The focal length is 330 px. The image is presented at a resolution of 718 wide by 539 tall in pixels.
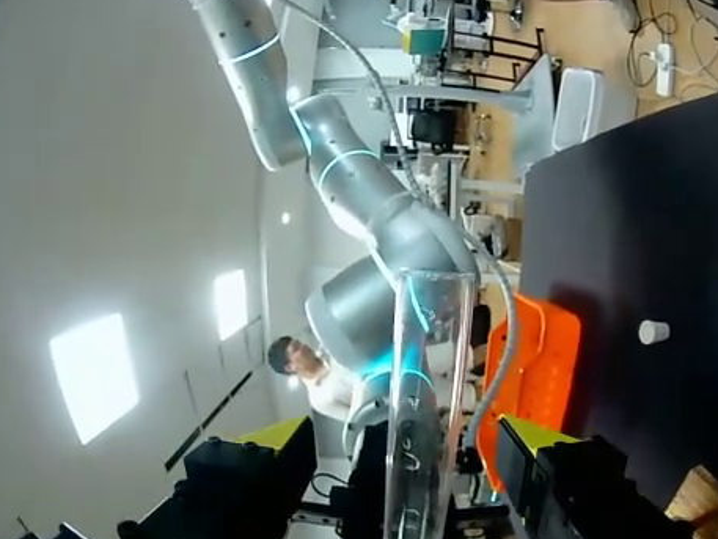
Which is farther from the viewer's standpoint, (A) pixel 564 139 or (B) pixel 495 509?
(A) pixel 564 139

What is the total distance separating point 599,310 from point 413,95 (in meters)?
2.208

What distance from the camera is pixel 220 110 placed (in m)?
2.699

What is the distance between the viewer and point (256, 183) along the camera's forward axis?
3724 millimetres

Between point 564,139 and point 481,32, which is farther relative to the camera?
point 481,32

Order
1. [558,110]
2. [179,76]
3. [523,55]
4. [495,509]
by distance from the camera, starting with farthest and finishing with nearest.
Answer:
1. [523,55]
2. [179,76]
3. [558,110]
4. [495,509]

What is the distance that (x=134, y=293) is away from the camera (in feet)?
5.895

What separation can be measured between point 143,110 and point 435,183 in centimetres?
199.9

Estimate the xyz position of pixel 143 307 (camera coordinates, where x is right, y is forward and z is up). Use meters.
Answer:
(-1.450, 1.886, -0.215)

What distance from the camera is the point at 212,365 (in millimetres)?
2751

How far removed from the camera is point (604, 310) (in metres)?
0.311

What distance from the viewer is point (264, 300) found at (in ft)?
12.688

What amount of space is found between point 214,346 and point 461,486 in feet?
8.416

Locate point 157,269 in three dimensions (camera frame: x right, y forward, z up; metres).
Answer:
(-1.434, 2.062, 0.028)

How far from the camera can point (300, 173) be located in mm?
5083

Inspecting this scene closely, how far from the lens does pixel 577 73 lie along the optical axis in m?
1.027

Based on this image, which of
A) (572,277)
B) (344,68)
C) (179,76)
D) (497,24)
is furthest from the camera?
(344,68)

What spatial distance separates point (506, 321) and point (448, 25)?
2226 mm

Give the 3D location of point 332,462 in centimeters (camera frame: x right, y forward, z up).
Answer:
(-63.2, 582.0, -379.5)

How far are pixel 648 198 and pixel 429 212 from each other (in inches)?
9.19

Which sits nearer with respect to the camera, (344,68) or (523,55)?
(523,55)

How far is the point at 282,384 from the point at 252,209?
2312 mm

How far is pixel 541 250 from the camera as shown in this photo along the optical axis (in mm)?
506
